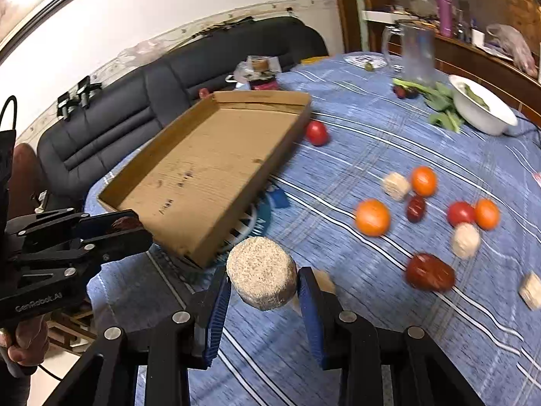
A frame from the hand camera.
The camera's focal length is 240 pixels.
[request] Planning a pinch grasp on the round beige puffed cake: how wide is it, in inches?
[reply] 1.2
[request] What depth would a depth sensor at the camera report for the date, in inches?
[reply] 6.3
[request] Tell me the distance between the camera and the black sofa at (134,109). Use inches.
[reply] 39.1
